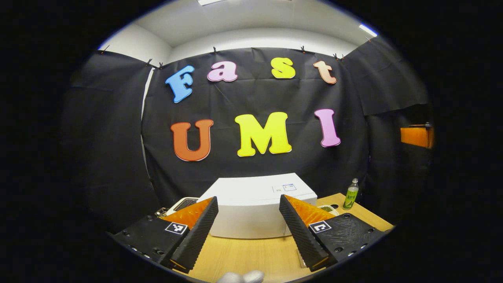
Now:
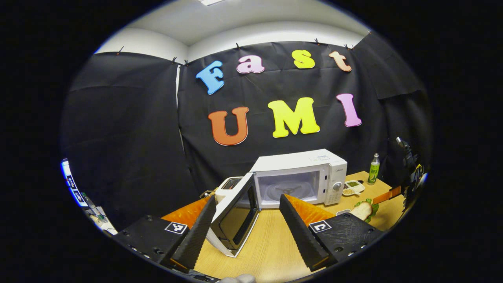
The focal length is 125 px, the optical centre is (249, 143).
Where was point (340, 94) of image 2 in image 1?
[319, 110]
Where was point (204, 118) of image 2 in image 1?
[166, 129]
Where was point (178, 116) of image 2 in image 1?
[141, 124]
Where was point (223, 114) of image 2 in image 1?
[185, 126]
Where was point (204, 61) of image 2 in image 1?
[177, 65]
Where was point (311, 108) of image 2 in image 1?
[284, 125]
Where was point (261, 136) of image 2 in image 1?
[224, 153]
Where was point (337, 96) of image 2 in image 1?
[315, 112]
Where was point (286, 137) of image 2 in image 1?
[252, 157]
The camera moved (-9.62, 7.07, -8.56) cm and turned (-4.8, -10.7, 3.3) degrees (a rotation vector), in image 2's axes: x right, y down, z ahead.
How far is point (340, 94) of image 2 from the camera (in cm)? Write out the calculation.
In image 1: (319, 110)
Lens distortion: too large to triangulate
Depth by eye: about 73.8 cm
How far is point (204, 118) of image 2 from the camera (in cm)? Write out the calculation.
In image 1: (166, 129)
Lens distortion: too large to triangulate
Depth by eye: about 94.1 cm
